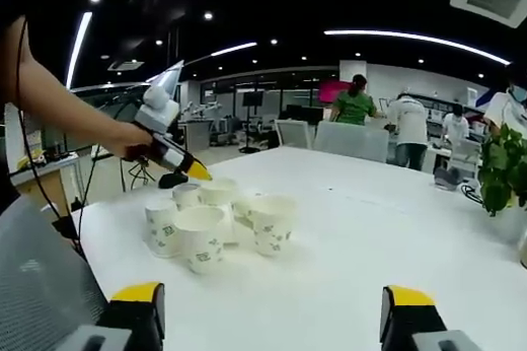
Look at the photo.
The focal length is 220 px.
- The white paper cup at (272, 217) — how wide is it in reality (centimetres)? Answer in JSON.
- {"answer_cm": 6.1}
- How long is the white paper cup at (272, 217) (centimetres)? Answer in JSON.
- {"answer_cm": 10.0}
